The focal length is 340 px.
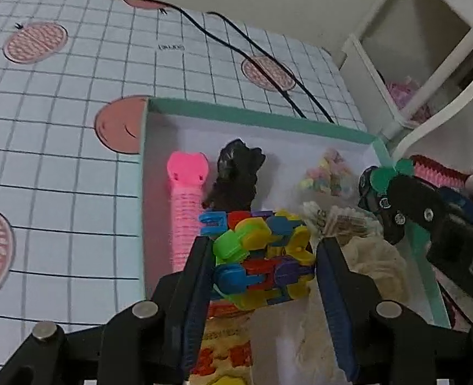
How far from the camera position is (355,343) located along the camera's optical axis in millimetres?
76

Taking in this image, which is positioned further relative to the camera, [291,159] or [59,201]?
[291,159]

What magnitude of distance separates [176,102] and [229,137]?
53 mm

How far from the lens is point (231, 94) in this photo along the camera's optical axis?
1.007 ft

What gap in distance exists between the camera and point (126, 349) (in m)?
0.072

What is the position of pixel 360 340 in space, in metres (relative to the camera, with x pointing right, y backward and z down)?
(0.031, -0.077, 0.039)

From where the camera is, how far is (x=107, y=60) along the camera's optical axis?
0.269 m

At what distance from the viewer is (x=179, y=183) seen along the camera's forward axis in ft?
0.660

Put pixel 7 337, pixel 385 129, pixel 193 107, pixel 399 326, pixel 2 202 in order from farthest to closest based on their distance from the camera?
pixel 385 129 > pixel 193 107 > pixel 2 202 > pixel 7 337 > pixel 399 326

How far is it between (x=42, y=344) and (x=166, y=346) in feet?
0.109

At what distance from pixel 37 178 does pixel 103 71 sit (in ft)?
0.387

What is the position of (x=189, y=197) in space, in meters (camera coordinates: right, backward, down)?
(-0.028, -0.200, 0.003)

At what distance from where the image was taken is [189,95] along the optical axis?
0.930 ft

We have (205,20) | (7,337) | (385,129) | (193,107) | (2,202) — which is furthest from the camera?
(385,129)

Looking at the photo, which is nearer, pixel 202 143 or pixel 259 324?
pixel 259 324

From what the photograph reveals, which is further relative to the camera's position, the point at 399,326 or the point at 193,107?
the point at 193,107

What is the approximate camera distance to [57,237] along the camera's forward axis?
7.16 inches

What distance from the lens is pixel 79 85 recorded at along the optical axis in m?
0.244

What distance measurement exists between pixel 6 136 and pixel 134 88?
0.114m

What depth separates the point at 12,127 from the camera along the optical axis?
0.665 ft

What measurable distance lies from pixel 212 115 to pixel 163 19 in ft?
0.544

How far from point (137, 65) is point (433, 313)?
35.2 cm

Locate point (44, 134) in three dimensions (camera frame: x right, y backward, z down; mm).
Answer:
(-138, -211, -38)
